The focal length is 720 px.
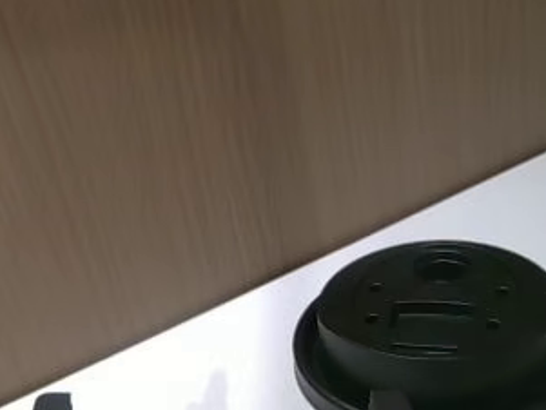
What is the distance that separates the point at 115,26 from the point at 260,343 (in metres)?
0.184

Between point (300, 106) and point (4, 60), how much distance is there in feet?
0.560

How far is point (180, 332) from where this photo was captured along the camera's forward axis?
415mm

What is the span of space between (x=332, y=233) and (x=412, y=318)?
10.04 inches

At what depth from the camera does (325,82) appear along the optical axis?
0.429 m

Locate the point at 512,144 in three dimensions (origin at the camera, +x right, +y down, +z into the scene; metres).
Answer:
(0.169, -0.042, 0.536)

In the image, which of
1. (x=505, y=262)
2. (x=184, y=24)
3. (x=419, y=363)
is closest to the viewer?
(x=419, y=363)

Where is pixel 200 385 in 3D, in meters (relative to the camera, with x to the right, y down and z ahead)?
(-0.038, 0.095, 0.369)

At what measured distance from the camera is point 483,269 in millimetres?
234

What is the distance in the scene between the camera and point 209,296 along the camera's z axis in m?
0.434

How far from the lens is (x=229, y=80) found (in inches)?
15.50

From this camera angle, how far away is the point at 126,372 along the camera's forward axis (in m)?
0.388

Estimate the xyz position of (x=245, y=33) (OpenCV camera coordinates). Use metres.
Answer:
(-0.016, -0.091, 0.390)

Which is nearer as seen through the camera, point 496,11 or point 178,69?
point 178,69

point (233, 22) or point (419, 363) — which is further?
point (233, 22)

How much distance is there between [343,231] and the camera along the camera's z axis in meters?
0.476

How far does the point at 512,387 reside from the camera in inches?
7.71

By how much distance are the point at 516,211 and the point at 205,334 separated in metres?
0.217

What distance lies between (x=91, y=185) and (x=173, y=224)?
55mm

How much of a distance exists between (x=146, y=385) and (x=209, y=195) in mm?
113

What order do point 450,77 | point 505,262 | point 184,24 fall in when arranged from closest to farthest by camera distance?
point 505,262, point 184,24, point 450,77

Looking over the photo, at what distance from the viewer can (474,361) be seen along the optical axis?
0.194 meters
